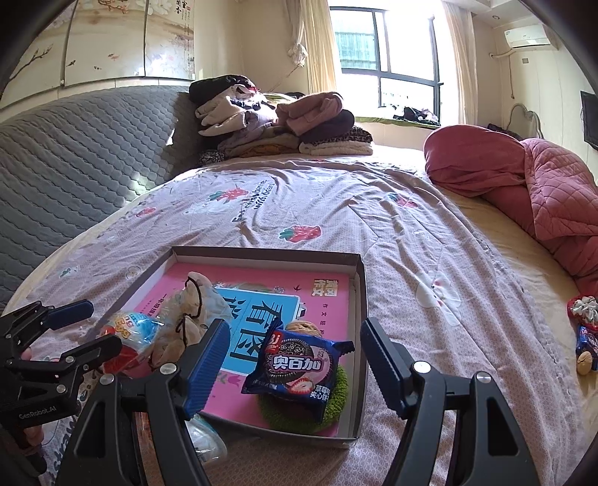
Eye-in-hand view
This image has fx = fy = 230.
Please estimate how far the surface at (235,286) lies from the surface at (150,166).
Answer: Just about 96.8 cm.
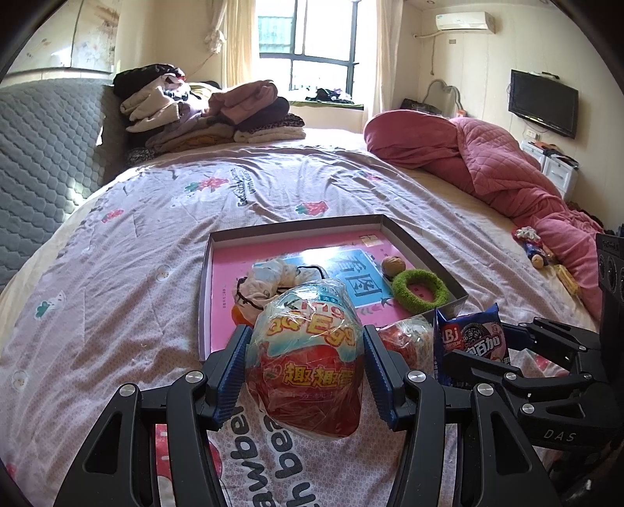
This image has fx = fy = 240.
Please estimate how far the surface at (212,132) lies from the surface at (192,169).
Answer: Just about 55.7 cm.
